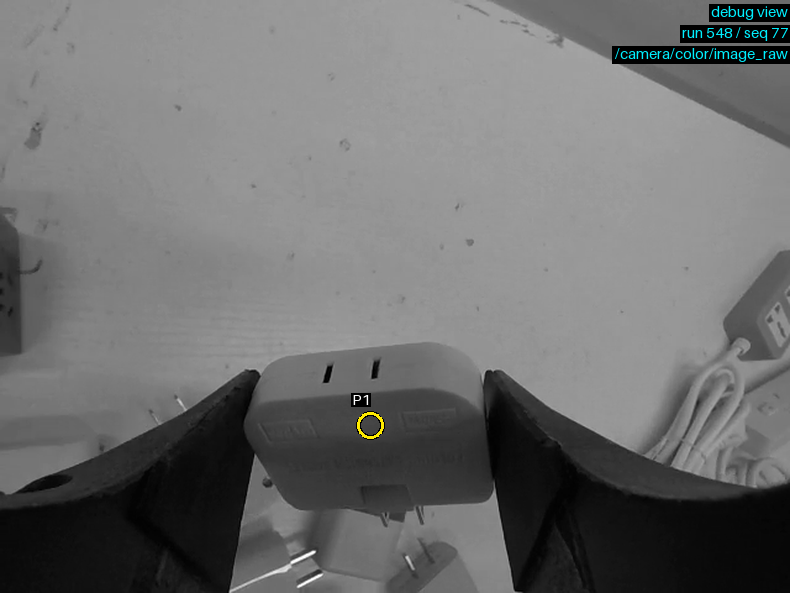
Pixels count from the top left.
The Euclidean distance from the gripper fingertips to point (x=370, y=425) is 3 cm.
